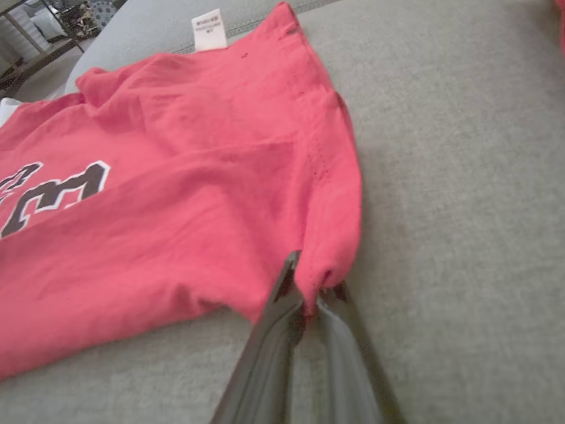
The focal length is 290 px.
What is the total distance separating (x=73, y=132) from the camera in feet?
0.74

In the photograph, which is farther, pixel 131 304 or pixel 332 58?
pixel 332 58

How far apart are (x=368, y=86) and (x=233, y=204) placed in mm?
98

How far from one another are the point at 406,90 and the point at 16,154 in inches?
11.68

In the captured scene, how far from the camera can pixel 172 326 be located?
0.350 feet

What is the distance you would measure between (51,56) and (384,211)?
2703mm

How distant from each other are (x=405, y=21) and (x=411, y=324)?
0.658 ft

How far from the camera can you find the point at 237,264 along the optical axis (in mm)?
104

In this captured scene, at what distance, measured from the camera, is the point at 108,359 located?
10.8cm

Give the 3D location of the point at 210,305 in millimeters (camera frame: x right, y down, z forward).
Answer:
(-25, 33, 103)

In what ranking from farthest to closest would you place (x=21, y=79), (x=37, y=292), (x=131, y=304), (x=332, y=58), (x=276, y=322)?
(x=21, y=79)
(x=332, y=58)
(x=37, y=292)
(x=131, y=304)
(x=276, y=322)

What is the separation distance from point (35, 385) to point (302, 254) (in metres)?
0.12

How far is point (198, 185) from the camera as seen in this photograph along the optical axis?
5.03 inches

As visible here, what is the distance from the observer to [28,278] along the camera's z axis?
0.14 meters

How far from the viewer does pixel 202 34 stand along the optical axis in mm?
251

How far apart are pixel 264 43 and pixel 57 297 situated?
20.1 centimetres

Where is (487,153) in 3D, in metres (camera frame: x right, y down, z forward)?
(0.079, -0.023, 0.107)

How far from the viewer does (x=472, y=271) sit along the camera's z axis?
0.09 m

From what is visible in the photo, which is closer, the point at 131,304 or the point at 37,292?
the point at 131,304

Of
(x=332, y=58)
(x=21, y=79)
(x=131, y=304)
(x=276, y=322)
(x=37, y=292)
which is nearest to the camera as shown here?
(x=276, y=322)

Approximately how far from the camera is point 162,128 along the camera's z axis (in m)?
0.16

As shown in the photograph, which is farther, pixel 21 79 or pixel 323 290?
pixel 21 79

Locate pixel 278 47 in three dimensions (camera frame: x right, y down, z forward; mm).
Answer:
(-2, -110, 204)
